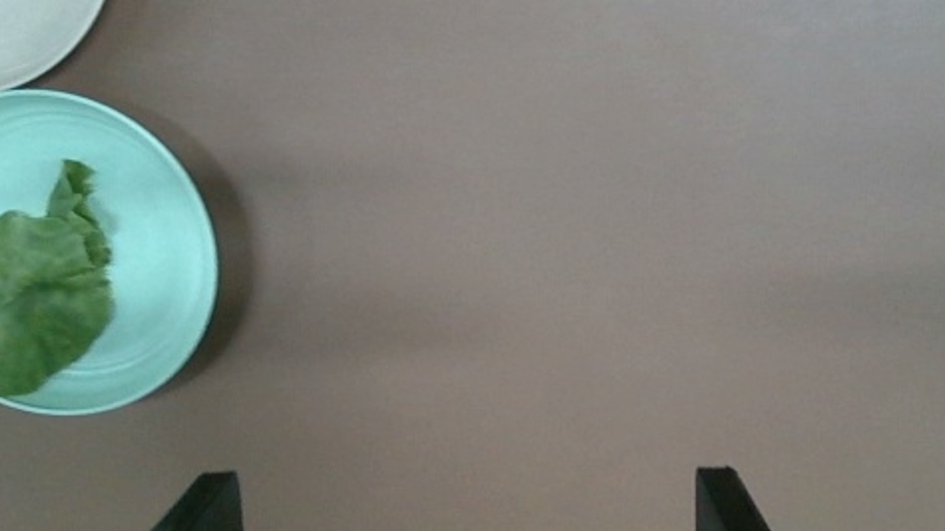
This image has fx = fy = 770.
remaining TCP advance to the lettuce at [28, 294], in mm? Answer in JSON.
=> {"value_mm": 287}
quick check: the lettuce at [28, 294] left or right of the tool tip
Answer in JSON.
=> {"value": "left"}
